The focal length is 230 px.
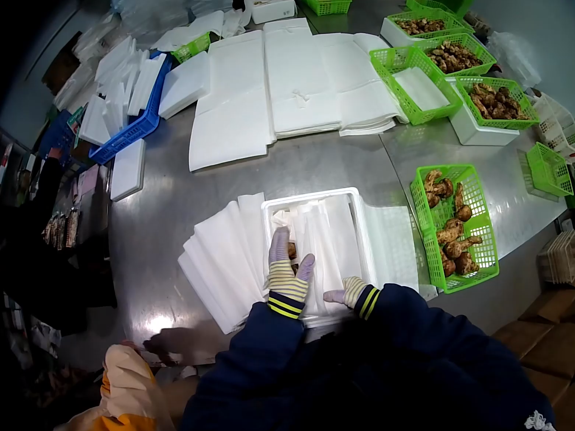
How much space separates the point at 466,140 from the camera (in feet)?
1.928

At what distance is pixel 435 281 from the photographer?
49.6 centimetres

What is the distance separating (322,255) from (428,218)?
298mm

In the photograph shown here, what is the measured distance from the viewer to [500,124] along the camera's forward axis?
45.9 cm

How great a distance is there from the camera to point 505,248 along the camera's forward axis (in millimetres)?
505

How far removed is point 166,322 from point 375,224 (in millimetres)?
711

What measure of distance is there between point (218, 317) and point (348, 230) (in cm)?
41.2

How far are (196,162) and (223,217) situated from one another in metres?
0.239

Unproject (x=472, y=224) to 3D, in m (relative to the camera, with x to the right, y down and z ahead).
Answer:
(0.551, 0.019, 0.516)

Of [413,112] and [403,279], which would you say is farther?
[413,112]

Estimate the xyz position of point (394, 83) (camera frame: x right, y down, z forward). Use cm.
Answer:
(34.0, -46.1, 61.4)

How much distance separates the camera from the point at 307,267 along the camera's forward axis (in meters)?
0.398

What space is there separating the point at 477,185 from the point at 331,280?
0.508 m

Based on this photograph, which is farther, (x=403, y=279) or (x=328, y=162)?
(x=328, y=162)

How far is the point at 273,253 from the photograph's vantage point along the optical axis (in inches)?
15.87

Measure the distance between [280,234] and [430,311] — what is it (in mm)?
307

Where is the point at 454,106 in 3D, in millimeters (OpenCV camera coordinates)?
(563, -406, 567)

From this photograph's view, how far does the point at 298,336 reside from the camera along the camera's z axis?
0.339 m

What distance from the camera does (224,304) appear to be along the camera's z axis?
538mm

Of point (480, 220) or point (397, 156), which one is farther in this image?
point (397, 156)

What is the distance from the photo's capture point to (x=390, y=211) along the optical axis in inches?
23.55
